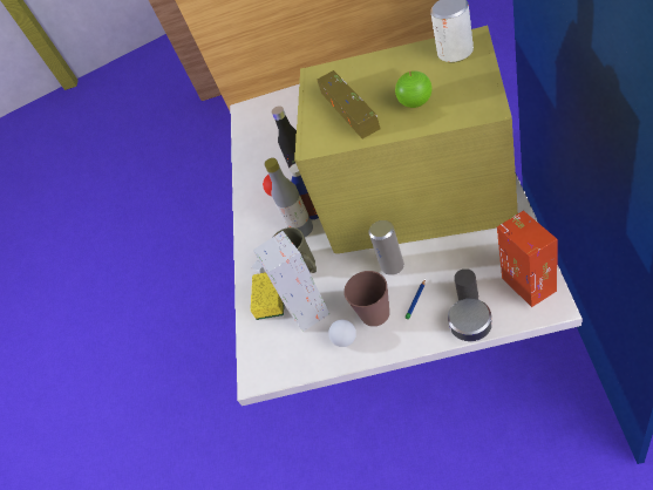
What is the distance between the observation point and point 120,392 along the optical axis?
8.193 feet

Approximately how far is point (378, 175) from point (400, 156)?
6.5cm

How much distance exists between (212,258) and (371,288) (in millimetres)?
1583

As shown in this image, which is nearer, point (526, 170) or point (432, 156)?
point (432, 156)

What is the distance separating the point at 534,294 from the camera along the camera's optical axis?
124.3cm

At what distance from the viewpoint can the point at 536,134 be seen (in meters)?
2.002

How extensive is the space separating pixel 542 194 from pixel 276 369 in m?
1.229

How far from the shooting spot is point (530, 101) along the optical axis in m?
1.966

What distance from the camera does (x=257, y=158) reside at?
5.882 ft

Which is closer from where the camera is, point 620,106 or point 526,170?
point 620,106

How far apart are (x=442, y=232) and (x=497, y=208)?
134 millimetres

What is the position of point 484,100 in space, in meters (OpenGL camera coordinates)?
(0.305, 0.278, -1.234)

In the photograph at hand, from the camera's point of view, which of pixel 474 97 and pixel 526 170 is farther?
pixel 526 170

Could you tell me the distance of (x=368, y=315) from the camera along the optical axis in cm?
129.8

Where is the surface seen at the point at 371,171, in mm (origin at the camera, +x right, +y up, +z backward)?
(90, 148, -1290)

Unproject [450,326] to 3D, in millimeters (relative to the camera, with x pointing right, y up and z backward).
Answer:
(245, -161, -1260)

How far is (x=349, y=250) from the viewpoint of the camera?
4.872 ft

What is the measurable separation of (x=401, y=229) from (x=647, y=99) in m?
0.543

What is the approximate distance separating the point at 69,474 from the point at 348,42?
1.810 m

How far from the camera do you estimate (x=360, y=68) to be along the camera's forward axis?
1.406 meters

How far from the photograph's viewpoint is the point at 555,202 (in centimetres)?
199.2
